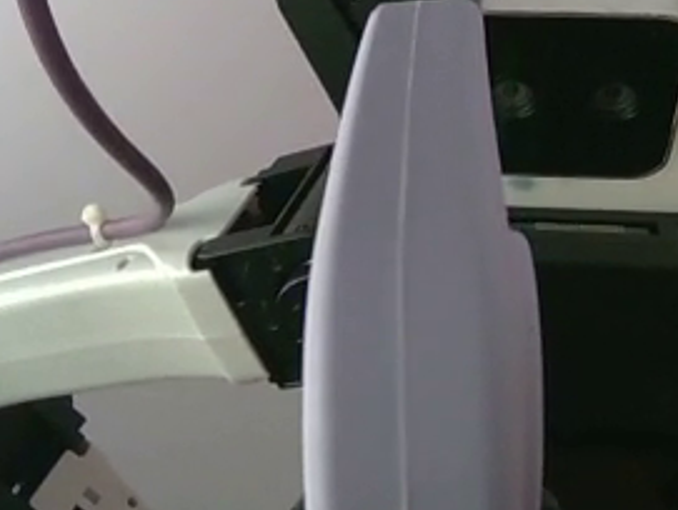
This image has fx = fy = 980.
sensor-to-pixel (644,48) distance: 16 centimetres
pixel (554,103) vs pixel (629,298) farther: Pixel (629,298)
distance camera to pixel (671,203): 22 centimetres
